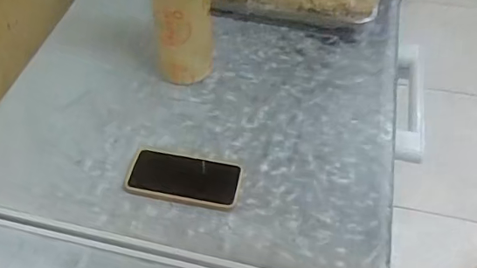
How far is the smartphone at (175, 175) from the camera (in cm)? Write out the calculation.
Edge pixels: (130, 170), (237, 189)
Actual size parallel to the image plane ≈ 16.3 cm
Size in pixels = sqrt((237 - 130)^2 + (189 - 170)^2) = 109 px
Focal length ≈ 490 px
Distance from the camera = focal length * actual size / size in pixels = 490 * 16.3 / 109 = 73.3 cm
